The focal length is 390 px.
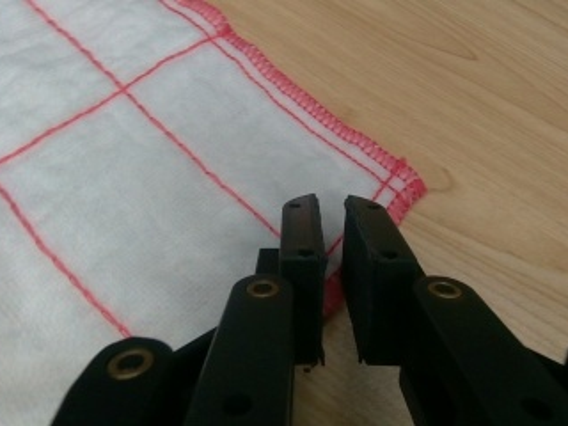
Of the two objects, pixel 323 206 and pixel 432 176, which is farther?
pixel 432 176

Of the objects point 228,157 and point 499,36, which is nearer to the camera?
point 228,157

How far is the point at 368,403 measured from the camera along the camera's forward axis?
3.91 inches

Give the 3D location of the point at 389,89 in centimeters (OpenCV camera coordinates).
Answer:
(4.0, -4.7, 14.5)

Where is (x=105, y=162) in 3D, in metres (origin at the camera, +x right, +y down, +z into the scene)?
(-0.047, -0.013, 0.104)

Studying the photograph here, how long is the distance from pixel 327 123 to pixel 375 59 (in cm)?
4.8

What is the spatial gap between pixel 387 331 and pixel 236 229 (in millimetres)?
44

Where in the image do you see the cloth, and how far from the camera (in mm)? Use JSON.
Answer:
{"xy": [50, 178], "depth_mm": 99}

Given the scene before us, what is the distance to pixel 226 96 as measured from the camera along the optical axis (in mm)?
120

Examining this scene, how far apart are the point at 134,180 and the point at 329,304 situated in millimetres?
59

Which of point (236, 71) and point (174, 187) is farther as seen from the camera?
point (236, 71)

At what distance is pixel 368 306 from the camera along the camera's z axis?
76 mm

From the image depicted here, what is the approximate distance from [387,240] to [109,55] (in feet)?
0.386

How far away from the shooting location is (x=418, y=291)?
70 mm

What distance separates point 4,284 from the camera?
3.47 inches

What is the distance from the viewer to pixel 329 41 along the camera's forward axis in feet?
0.498

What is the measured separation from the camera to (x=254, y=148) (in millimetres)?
112

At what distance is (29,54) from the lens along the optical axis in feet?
0.435
